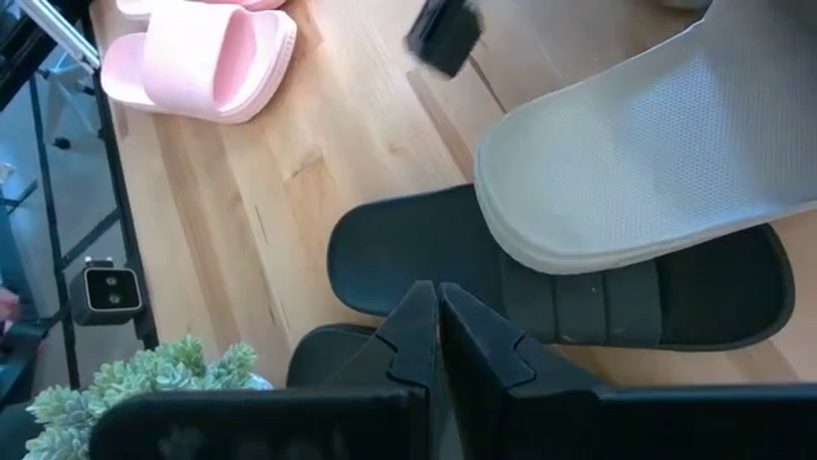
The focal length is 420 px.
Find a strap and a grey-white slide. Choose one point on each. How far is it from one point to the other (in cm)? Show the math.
Strap: pixel (188, 26), depth ≈ 34.9 cm
Grey-white slide: pixel (656, 159), depth ≈ 17.1 cm
Offset in the image plane ≈ 32.1 cm
Depth offset = 34.9 - 17.1 = 17.8 cm
Total distance = √(offset in the image plane² + depth offset²) = √(32.1² + 17.8²) = 36.7 cm
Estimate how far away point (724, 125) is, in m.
0.166
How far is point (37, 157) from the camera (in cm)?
219.7
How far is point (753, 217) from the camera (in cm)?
15.6
